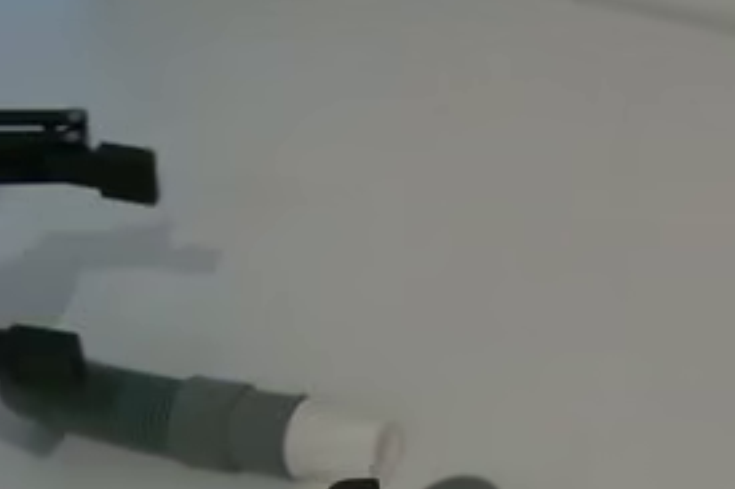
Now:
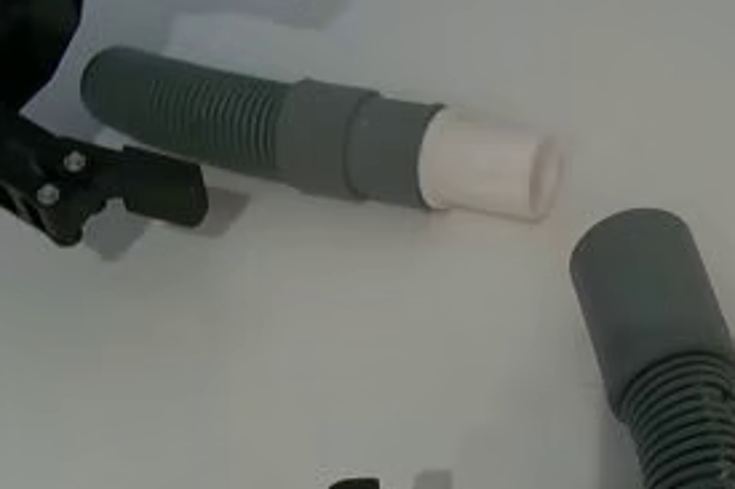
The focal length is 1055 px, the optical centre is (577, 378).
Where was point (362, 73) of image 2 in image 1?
[239, 366]
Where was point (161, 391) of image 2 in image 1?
out of view
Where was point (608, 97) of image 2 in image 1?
[438, 389]
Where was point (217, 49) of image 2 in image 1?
[116, 343]
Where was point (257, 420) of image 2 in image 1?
out of view
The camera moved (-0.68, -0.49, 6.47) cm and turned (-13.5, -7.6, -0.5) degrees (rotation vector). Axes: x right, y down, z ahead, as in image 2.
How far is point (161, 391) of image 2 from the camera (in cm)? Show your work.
In image 1: out of view, so can't triangulate
Estimated depth ≈ 23.4 cm
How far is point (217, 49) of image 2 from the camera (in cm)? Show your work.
In image 1: (116, 343)
Lens distortion: small
Without the rotation = (116, 343) rotated by (13.5, 7.6, 0.5) degrees = (263, 92)
Shift in x = 263 − 217 = 46 px
Pixels from centre = 263 − 577 = -314 px
Depth = (focal length × move right − pixels from centre × move ahead) ÷ shift = (1055 × (-0.68) − (-314) × 6.47) ÷ 46 = (-717.4 − (-2031.58)) ÷ 46 = 1314.18 ÷ 46 = 28.6 cm
